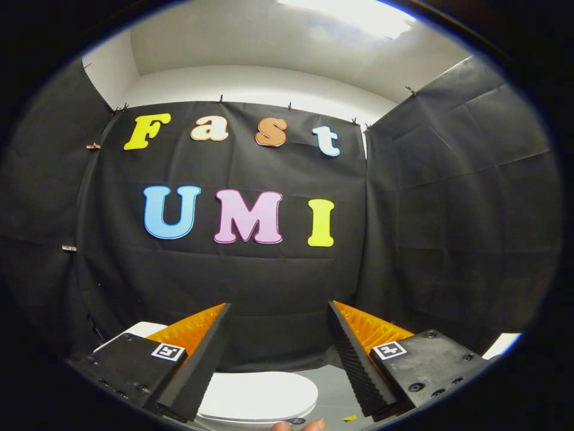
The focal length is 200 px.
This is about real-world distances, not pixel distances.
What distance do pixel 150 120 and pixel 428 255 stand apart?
2.000 metres

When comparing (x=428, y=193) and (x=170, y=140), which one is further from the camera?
(x=170, y=140)

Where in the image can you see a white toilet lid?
(256, 396)

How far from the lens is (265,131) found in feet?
3.963

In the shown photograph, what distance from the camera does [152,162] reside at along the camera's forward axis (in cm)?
96.1

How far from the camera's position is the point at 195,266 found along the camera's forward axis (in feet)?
2.916

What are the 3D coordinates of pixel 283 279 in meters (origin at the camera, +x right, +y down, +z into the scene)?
(-0.020, 0.392, 0.992)

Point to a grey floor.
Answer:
(334, 392)

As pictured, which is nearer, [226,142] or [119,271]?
[119,271]

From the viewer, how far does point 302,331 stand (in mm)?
962

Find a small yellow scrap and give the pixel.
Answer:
[350, 418]

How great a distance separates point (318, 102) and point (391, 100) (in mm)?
1282

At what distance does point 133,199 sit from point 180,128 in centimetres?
62.5

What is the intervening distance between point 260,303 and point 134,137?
1498 millimetres

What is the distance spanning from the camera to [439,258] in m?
0.684

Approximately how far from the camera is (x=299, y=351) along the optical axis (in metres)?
0.933

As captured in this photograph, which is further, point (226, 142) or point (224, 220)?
point (226, 142)

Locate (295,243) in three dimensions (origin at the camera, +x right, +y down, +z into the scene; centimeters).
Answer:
(4.4, 17.7, 105.9)

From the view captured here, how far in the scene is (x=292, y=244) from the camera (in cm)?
105.2

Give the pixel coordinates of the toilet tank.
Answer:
[143, 328]

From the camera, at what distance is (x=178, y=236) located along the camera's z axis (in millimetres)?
901
